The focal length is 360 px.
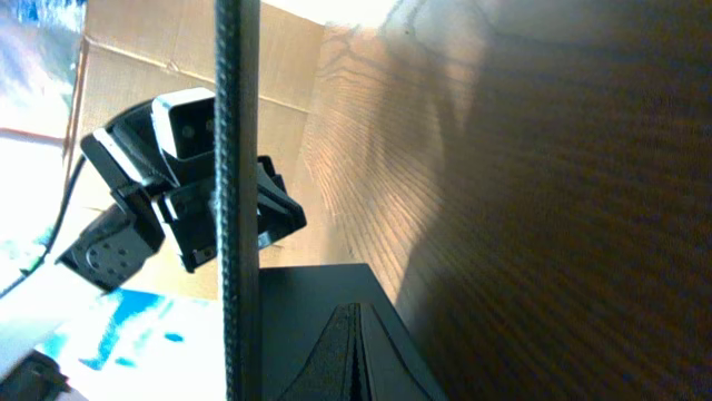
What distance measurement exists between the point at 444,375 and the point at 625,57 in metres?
0.181

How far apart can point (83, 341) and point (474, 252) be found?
47.94 inches

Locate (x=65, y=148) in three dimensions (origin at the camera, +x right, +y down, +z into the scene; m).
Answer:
(-0.695, -0.121, 0.864)

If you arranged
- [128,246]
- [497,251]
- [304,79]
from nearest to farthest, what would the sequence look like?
1. [497,251]
2. [128,246]
3. [304,79]

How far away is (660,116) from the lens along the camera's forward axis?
11.7cm

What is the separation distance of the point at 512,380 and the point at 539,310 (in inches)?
1.42

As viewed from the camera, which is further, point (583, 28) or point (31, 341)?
point (31, 341)

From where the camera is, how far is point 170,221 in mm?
263

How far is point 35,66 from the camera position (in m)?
0.817

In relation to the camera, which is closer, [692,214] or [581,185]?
[692,214]

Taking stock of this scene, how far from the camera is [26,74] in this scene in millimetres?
817

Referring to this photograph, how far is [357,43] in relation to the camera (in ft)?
1.781

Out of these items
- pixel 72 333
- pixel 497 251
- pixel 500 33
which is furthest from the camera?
pixel 72 333

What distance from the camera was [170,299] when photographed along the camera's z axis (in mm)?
1051

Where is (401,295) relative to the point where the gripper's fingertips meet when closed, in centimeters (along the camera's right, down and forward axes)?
(3.8, 4.1, 18.6)

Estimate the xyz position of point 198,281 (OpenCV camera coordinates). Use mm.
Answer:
(-439, 235, 1025)

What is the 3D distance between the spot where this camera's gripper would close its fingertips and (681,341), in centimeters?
9.6

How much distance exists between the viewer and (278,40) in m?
0.901

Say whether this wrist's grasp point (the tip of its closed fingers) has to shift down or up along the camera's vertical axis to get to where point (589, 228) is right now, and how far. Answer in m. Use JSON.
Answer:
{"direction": "up", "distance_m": 0.023}

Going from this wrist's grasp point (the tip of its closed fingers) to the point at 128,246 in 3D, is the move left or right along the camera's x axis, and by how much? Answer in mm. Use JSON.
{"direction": "left", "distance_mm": 209}

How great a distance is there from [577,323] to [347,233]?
0.322m

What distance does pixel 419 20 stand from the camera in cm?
32.3

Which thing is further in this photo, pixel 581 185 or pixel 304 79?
pixel 304 79

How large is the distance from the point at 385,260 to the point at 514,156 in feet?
0.544

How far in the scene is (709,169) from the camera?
0.103 meters

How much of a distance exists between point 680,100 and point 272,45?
3.001ft

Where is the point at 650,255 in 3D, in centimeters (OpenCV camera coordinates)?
(9.5, 1.8, 11.4)
